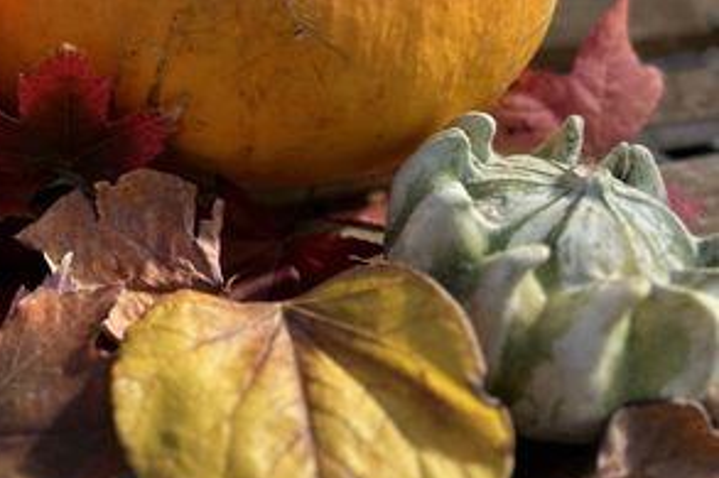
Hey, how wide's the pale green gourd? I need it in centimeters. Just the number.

9.6

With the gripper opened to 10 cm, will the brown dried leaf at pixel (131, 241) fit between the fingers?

Yes

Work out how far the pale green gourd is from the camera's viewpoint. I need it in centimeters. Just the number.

53.7

